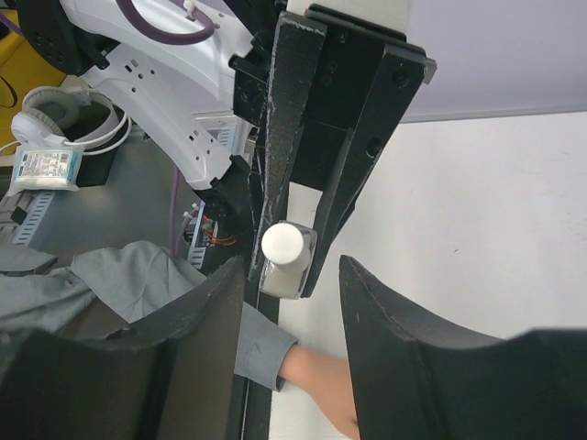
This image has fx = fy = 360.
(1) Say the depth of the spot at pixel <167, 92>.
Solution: 0.436m.
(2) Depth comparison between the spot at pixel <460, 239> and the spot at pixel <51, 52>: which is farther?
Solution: The spot at pixel <460, 239>.
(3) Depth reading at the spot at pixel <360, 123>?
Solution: 0.170m.
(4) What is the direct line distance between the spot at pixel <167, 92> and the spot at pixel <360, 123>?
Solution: 0.345m.
